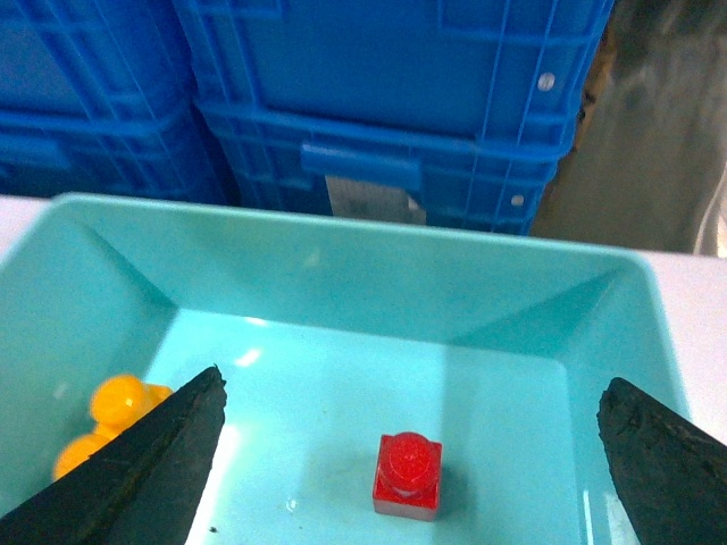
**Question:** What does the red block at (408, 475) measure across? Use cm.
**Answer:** Somewhere near 3.1 centimeters.

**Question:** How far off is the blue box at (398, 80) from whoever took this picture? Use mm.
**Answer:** Approximately 337 millimeters.

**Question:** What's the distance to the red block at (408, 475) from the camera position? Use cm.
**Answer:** 20.9 centimeters.

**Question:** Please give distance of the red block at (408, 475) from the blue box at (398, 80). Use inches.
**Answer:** About 10.7 inches.

